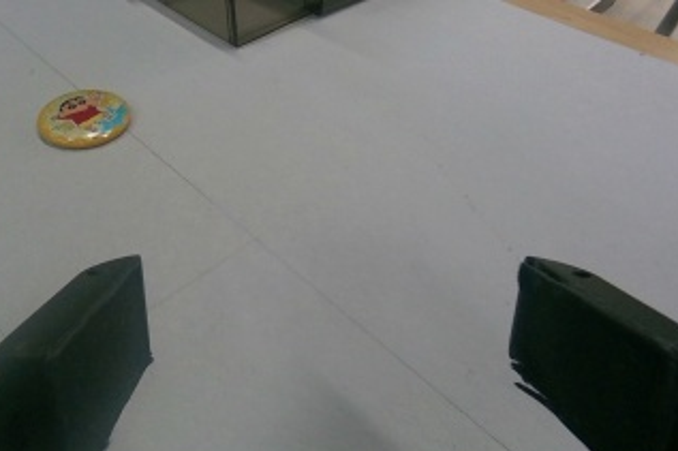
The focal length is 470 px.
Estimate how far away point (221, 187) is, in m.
0.209
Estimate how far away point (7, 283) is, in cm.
17.2
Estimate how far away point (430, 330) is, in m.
0.167
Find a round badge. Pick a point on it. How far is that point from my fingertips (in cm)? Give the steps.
Where the fingertips would meet: pixel (324, 283), depth ≈ 11.2 cm
Round badge: pixel (86, 118), depth ≈ 22.6 cm
Forward = object depth − fingertip depth = 22.6 − 11.2 = 11.4 cm
Right of the fingertips ≈ -10.7 cm
Down from the fingertips ≈ -7.3 cm
Total distance = √(forward² + right² + down²) = √(11.4² + (-10.7)² + (-7.3)²) = 17.3 cm
